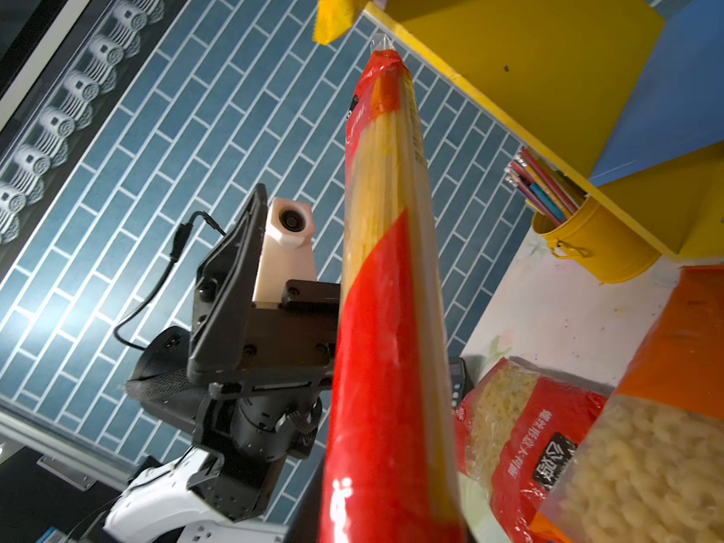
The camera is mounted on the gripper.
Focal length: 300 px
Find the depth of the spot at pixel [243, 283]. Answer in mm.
The depth is 123mm.
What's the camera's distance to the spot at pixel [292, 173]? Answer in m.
Depth: 0.649m.
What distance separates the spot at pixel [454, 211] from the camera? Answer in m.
0.693m from the camera.
